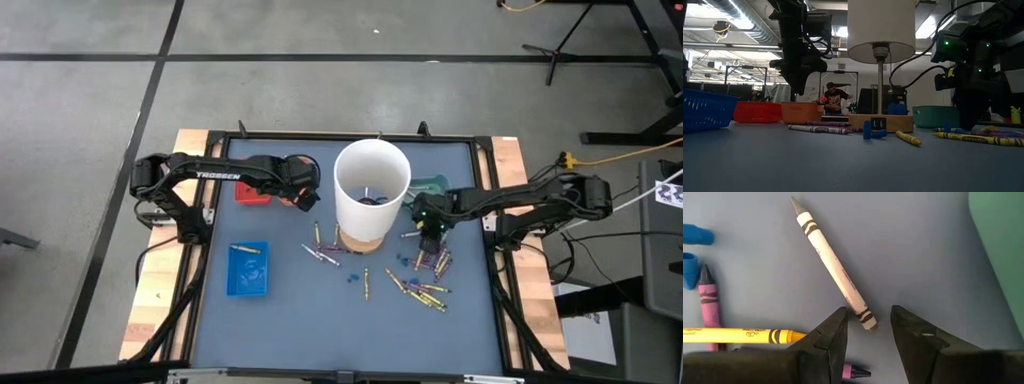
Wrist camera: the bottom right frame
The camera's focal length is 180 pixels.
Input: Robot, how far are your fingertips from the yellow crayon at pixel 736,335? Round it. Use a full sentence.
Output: Right now, the yellow crayon at pixel 736,335 is 8 centimeters from the gripper tips.
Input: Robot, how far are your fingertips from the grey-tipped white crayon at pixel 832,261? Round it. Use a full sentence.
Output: Right now, the grey-tipped white crayon at pixel 832,261 is 4 centimeters from the gripper tips.
